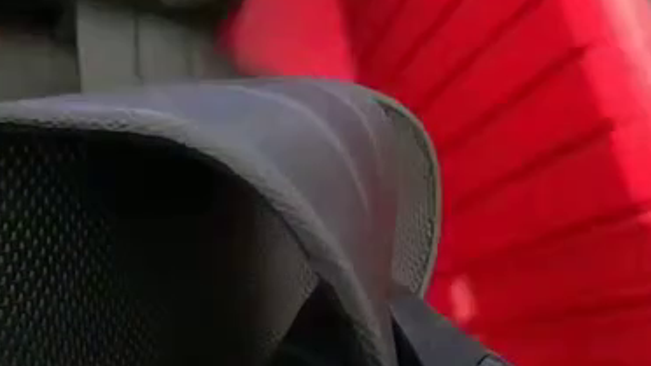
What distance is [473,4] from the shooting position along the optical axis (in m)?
0.296

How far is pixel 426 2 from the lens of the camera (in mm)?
334

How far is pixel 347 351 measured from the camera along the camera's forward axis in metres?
0.074

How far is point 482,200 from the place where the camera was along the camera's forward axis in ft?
0.986

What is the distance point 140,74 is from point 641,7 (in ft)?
0.773

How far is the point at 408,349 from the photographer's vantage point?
7.7 cm

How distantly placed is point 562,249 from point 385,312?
188mm

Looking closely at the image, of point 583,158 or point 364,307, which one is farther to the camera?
point 583,158

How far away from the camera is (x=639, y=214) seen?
21.1 centimetres

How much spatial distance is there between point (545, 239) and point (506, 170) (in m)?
0.040

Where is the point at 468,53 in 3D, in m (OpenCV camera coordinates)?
(0.075, -0.068, 0.303)

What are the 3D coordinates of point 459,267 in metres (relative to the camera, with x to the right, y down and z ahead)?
(0.076, 0.048, 0.324)

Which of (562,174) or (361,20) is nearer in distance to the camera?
(562,174)

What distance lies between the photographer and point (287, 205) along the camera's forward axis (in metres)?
0.071

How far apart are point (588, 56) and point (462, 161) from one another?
0.098 metres

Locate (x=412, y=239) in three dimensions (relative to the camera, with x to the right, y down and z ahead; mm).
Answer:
(27, 18, 177)

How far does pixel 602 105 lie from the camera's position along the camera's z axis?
0.732 ft

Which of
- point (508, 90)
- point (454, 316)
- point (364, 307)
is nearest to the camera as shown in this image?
point (364, 307)

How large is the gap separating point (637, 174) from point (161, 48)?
0.791ft

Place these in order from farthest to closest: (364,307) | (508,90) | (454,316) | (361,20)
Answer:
1. (361,20)
2. (454,316)
3. (508,90)
4. (364,307)

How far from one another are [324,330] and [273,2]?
37.7 centimetres

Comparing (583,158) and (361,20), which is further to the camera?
(361,20)

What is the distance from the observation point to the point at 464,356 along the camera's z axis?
0.242 ft
